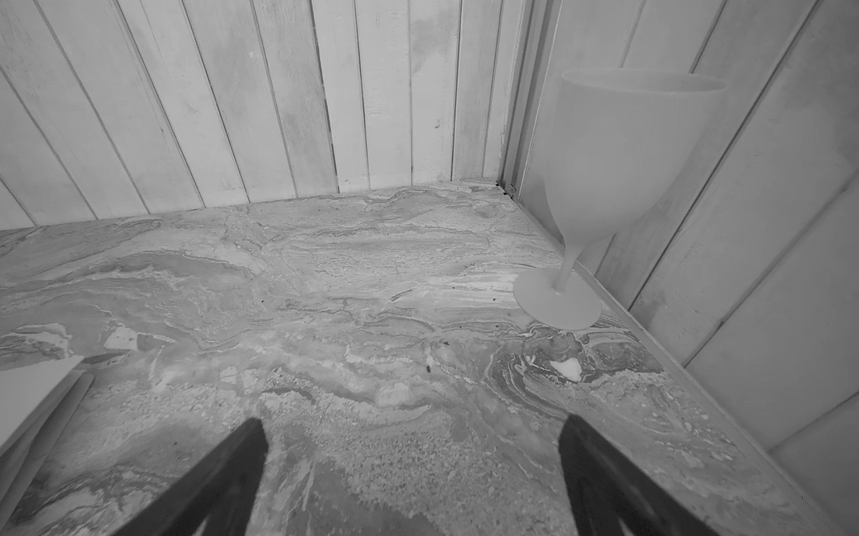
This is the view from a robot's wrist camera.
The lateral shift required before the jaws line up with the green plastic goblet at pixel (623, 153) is 13.5 centimetres right.
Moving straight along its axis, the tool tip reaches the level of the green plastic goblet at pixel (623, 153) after 13.1 centimetres.
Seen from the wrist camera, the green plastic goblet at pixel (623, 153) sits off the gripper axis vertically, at 6.1 centimetres up.
